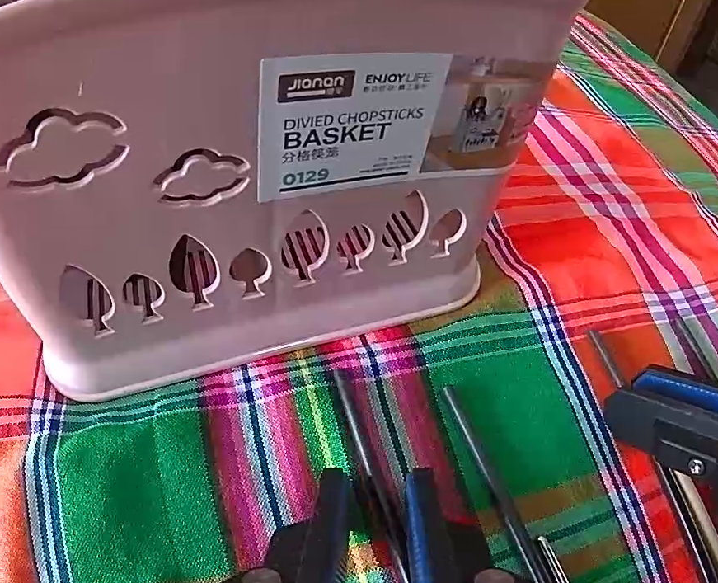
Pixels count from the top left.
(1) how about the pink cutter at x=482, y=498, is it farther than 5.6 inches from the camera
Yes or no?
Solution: This image doesn't seem to have a pink cutter in it.
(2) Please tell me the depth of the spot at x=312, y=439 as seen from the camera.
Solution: 5.1 inches
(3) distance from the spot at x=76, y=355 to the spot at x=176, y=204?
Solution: 2.3 inches
